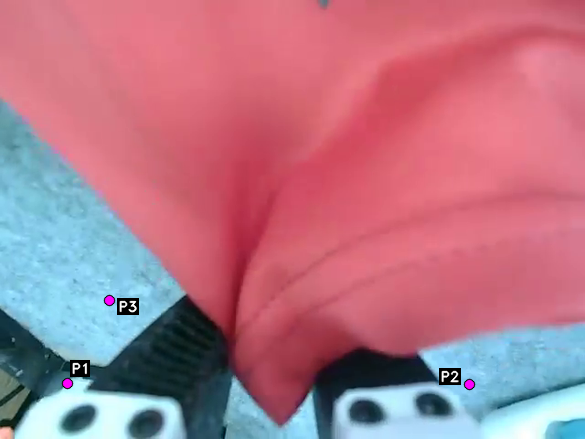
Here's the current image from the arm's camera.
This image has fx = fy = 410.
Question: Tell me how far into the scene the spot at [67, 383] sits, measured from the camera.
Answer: ~228 millimetres

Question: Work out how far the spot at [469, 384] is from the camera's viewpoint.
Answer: ~190 millimetres

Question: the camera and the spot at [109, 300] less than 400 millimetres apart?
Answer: yes

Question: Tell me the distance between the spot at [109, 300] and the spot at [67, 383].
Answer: ~80 millimetres

